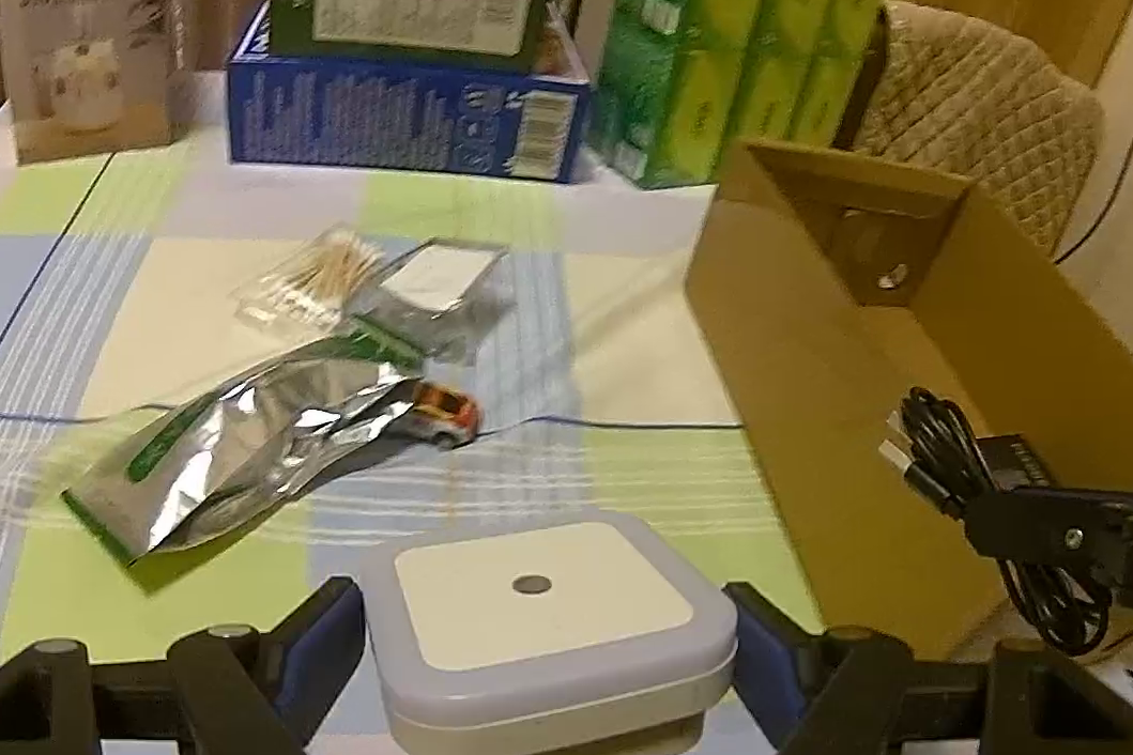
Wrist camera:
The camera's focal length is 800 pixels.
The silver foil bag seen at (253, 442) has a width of 6.5 cm.
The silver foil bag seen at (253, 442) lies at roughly 36.4 cm from the camera.
